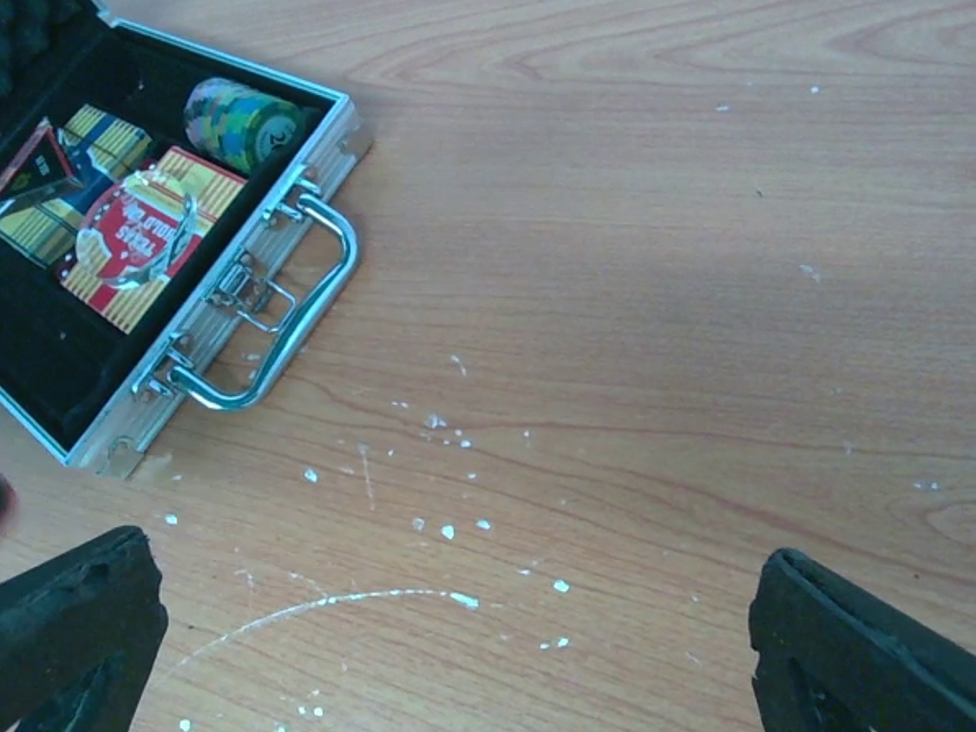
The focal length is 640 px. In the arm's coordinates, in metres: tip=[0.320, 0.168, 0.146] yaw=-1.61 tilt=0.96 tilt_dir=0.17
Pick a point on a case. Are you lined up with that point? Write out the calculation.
Case: at (28, 48)
Going straight down, the gripper lands at: (583, 613)
Offset right in the picture ≈ -0.272 m
Offset up in the picture ≈ 0.295 m
Picture right, in the arm's axes = (cos(yaw), sin(yaw)) = (cos(-1.61), sin(-1.61)) = (-0.039, -0.999)
Picture up, in the arm's axes = (-sin(yaw), cos(yaw)) = (0.999, -0.039)
Move = offset right × picture right + offset up × picture up = -0.272 × (-0.039, -0.999) + 0.295 × (0.999, -0.039) = (0.305, 0.260) m
Target = tip + move = (0.320, 0.168) + (0.305, 0.260) = (0.625, 0.428) m
Length of the move = √(0.305² + 0.260²) = 0.401 m
Lined up (within 0.02 m)? 0.401 ≥ 0.02, so no
